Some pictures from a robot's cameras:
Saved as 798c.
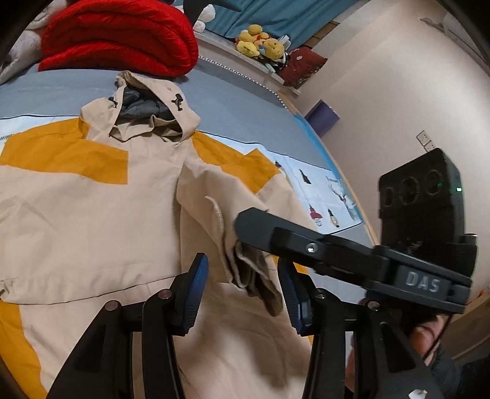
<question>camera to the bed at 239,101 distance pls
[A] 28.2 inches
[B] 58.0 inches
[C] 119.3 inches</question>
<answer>A</answer>
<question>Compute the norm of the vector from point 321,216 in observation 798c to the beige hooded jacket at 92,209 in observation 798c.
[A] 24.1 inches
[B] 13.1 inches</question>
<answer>A</answer>
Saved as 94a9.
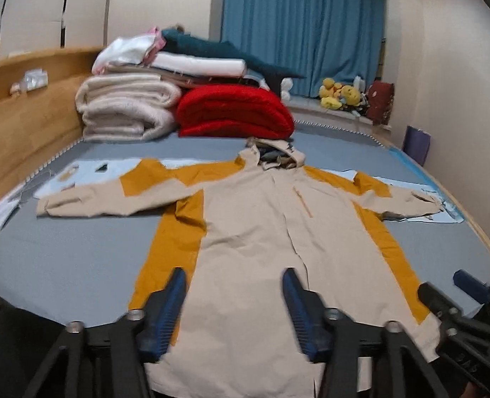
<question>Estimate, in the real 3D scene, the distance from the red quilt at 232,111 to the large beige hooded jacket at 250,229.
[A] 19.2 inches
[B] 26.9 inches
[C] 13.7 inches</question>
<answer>B</answer>
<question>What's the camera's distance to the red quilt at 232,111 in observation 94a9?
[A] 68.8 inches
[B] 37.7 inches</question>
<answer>B</answer>
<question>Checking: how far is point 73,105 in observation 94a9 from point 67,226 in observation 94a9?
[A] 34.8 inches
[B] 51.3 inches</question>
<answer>A</answer>
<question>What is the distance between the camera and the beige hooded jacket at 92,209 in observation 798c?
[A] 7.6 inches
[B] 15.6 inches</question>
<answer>A</answer>
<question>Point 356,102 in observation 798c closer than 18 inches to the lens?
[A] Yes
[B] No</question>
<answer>B</answer>
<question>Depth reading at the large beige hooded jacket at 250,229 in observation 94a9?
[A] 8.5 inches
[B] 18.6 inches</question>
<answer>B</answer>
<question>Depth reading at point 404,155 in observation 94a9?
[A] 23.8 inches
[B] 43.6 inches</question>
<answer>B</answer>
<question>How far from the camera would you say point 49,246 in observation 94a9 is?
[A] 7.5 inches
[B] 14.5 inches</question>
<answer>B</answer>
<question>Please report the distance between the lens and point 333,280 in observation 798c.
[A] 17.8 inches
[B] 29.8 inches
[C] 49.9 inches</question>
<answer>A</answer>
